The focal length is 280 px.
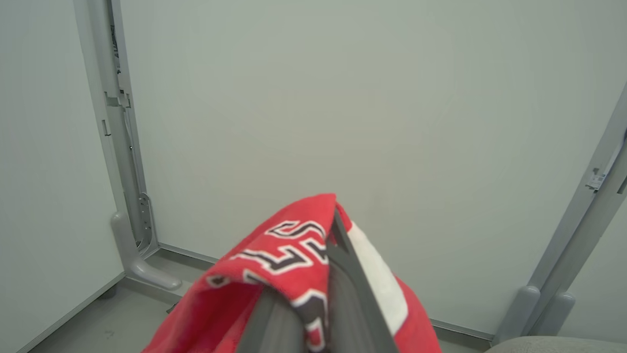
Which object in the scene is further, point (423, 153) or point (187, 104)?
point (187, 104)

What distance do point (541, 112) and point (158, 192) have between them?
87.4 centimetres

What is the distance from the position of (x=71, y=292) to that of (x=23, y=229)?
0.188 meters

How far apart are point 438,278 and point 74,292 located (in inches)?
31.66

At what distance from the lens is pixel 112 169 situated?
62.1 cm

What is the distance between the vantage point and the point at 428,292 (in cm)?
64.7

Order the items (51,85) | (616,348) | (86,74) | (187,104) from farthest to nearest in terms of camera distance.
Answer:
(187,104)
(86,74)
(51,85)
(616,348)

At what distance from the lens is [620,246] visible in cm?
50.9

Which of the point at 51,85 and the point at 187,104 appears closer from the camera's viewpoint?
the point at 51,85

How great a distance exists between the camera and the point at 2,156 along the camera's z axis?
1.390ft

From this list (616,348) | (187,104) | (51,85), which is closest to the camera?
(616,348)

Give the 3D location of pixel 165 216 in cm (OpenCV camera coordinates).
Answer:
(-42.1, 11.4, 78.7)

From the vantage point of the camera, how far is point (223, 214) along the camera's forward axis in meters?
0.730

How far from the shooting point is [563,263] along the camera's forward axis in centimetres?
54.8

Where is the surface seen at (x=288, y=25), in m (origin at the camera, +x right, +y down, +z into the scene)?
(-0.046, -0.278, 0.527)

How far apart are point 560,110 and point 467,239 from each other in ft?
0.924

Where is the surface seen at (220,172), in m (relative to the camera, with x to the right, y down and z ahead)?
(-0.227, -0.009, 0.687)

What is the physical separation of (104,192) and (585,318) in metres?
1.074

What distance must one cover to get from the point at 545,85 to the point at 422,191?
265 millimetres

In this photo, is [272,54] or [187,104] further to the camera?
[187,104]

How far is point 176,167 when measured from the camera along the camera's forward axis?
0.716 m

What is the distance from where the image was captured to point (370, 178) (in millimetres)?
594

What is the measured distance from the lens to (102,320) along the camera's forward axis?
26.05 inches
